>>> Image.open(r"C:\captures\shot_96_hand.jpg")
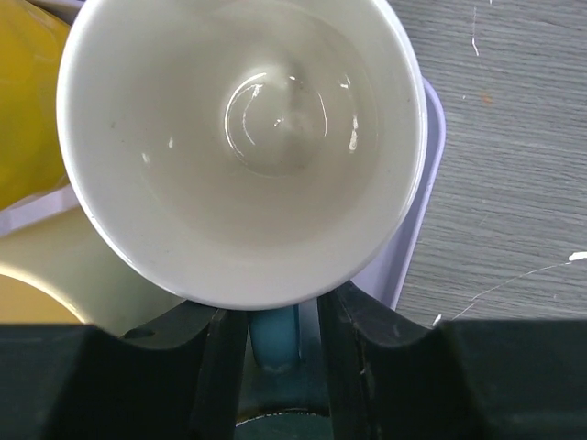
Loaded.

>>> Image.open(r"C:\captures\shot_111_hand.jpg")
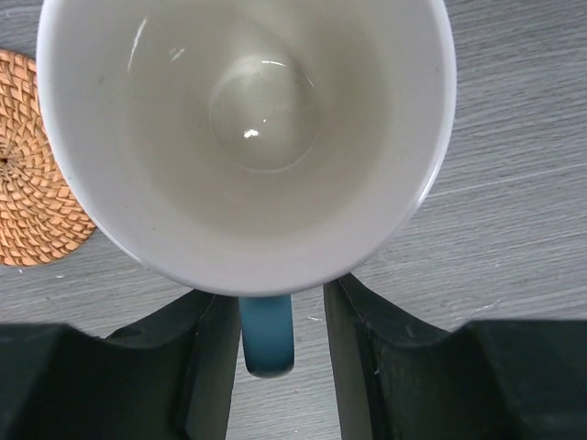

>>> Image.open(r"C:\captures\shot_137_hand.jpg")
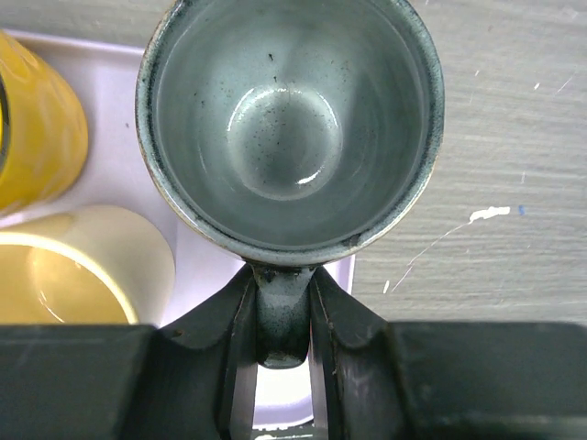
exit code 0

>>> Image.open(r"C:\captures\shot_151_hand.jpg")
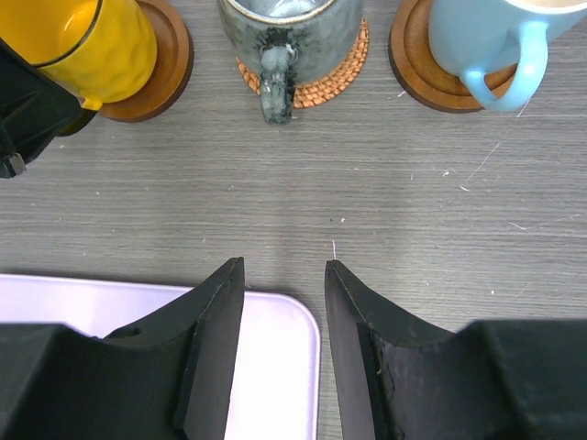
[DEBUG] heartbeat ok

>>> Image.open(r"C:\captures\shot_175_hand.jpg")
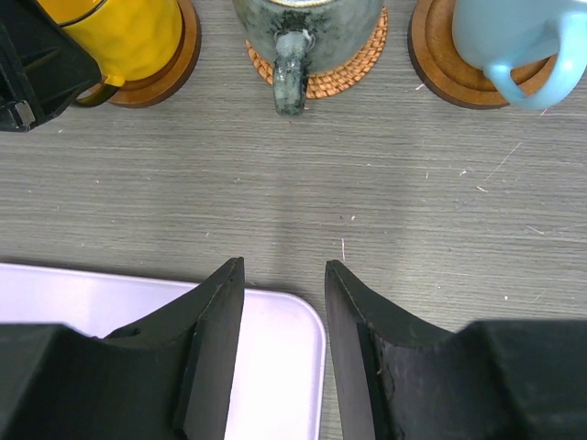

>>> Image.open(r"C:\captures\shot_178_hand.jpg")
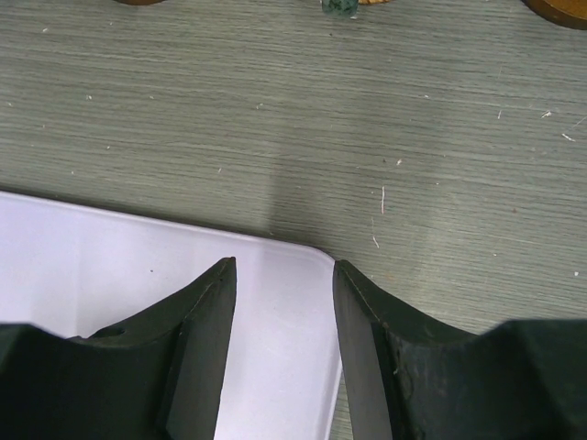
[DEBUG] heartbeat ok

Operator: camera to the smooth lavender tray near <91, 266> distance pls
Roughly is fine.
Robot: 252 mm
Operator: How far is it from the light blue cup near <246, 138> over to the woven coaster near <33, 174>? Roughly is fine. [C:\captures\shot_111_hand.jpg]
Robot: 112 mm
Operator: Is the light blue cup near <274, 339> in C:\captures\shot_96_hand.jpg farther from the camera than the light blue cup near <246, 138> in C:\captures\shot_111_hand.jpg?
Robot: no
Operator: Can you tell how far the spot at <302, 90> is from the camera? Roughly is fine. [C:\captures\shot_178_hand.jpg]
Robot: 222 mm
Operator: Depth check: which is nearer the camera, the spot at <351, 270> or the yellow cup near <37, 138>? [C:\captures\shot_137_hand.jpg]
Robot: the yellow cup near <37, 138>
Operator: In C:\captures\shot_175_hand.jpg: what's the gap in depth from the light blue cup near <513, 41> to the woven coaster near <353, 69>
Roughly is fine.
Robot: 71 mm
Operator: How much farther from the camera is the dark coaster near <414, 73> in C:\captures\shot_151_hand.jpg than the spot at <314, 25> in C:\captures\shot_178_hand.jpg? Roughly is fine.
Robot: 53 mm
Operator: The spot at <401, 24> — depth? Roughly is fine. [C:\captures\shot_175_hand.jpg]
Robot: 269 mm
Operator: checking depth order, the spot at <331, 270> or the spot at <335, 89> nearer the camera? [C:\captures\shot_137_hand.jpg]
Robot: the spot at <335, 89>
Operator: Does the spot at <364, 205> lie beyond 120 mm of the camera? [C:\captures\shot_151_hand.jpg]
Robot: yes
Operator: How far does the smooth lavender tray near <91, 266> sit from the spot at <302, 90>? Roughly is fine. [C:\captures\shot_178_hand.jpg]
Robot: 188 mm
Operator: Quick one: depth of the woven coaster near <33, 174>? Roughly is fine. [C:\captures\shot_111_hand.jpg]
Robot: 179 mm
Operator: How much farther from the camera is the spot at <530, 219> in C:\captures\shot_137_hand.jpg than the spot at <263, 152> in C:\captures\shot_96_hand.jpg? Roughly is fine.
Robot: 96 mm
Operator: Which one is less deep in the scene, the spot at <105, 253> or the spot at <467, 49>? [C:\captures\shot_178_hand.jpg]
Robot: the spot at <467, 49>
